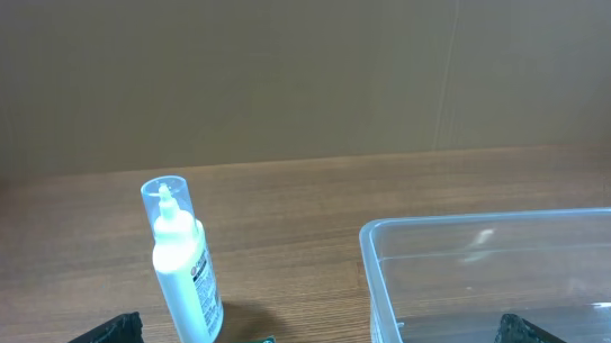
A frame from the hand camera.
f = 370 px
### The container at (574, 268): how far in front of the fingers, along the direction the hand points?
17.8 centimetres.

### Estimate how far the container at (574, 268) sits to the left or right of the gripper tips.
21.1 centimetres right.

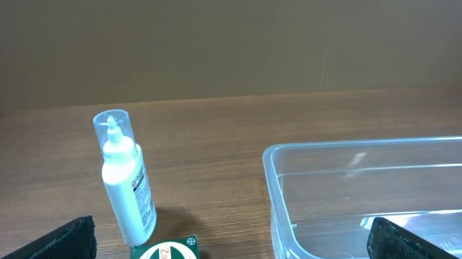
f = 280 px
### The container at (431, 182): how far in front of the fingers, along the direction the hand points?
17.8 centimetres.

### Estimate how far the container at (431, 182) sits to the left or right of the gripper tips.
21.4 centimetres right.

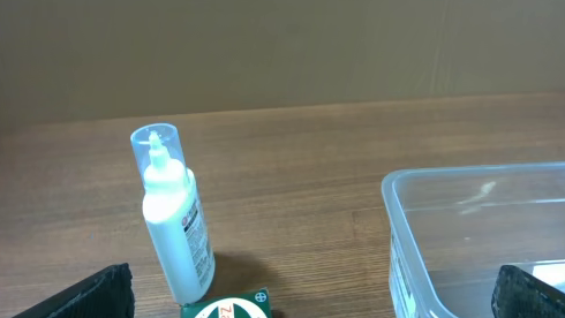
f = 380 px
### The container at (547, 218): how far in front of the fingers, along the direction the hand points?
17.7 centimetres.

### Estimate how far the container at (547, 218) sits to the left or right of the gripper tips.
18.7 centimetres right.

